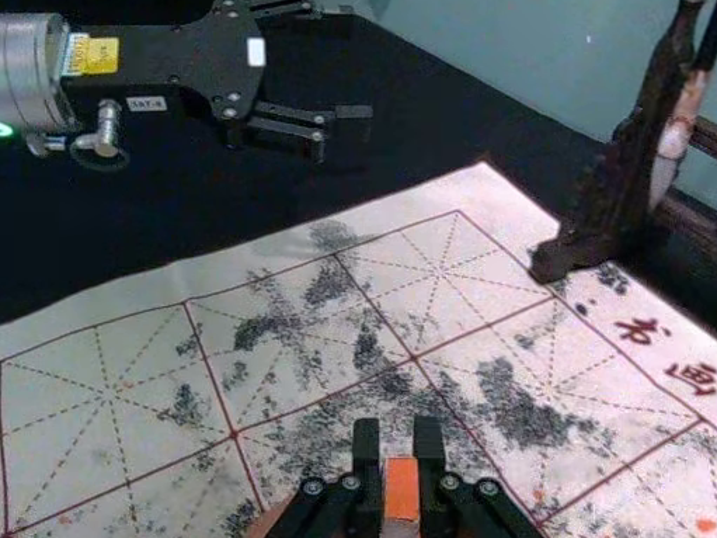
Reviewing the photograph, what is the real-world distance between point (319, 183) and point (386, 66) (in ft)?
0.774

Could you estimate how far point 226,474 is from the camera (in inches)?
9.85

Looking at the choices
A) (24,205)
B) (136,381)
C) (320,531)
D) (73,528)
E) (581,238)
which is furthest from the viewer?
(24,205)

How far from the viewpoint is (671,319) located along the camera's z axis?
30.4cm

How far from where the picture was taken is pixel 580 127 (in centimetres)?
46.7

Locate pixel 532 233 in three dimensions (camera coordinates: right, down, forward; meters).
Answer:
(0.117, -0.024, 0.367)

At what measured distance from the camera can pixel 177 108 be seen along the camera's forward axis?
275mm

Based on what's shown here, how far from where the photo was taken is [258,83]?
0.266m

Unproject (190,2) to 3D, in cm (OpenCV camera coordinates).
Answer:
(-25.3, -40.1, 82.3)

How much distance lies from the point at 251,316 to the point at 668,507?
22.5cm

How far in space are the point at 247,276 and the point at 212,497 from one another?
142 mm

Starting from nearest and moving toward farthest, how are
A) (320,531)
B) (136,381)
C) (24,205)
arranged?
(320,531) → (136,381) → (24,205)

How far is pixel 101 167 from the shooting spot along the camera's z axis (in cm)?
29.2

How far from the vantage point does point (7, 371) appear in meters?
0.296

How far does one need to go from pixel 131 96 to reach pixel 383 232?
0.178m

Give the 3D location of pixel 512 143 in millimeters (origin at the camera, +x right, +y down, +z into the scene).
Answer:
(129, -105, 457)

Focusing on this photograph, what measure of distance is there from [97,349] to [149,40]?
0.166 m

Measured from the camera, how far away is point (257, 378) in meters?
0.288

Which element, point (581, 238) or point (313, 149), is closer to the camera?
point (313, 149)

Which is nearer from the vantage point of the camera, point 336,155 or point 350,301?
point 350,301

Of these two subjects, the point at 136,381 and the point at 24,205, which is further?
the point at 24,205

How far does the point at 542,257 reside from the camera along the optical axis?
32.4cm

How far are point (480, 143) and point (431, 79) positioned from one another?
0.460ft
